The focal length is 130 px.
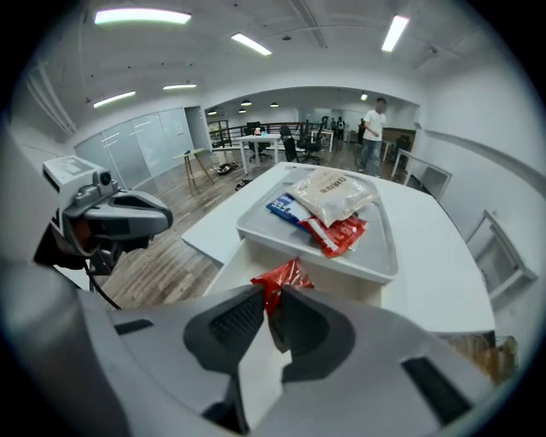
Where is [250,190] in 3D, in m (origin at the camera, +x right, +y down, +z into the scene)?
(-0.079, -0.099, 0.413)

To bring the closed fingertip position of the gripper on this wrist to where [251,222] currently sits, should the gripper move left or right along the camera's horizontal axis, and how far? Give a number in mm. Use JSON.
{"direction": "left", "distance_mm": 23}

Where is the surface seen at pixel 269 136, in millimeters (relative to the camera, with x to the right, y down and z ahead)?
(-94, -1466, 2013)

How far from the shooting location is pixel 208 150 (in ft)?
15.864

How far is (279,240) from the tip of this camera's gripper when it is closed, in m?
0.042

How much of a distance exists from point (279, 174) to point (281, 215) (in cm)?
38.7

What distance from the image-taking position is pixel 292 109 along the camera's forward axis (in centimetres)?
417.1

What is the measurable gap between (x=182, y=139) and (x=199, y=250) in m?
6.042

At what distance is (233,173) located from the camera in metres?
2.676

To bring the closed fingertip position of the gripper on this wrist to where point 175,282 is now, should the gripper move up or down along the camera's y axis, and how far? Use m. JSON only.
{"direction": "down", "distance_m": 0.487}

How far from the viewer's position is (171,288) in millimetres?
858

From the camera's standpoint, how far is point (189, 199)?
2.004m

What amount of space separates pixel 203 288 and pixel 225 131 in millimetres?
6081

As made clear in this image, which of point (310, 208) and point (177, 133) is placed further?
point (177, 133)

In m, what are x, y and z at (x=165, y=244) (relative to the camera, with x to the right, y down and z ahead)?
(-1.274, 0.277, 1.234)

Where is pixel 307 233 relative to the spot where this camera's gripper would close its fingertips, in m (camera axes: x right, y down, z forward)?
(0.045, -0.039, 0.038)

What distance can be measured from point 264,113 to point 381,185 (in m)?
5.917

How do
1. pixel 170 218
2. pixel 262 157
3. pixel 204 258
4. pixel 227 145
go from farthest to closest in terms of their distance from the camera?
1. pixel 227 145
2. pixel 262 157
3. pixel 204 258
4. pixel 170 218

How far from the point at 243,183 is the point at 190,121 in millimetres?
4947

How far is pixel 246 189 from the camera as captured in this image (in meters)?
0.420

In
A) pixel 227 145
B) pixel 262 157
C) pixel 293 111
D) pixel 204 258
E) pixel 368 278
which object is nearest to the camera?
pixel 368 278

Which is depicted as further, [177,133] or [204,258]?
[177,133]

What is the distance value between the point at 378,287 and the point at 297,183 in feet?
0.543

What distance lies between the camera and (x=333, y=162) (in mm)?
3053

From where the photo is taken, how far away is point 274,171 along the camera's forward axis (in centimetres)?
54.2

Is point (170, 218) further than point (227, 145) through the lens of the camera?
No

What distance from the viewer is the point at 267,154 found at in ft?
11.497
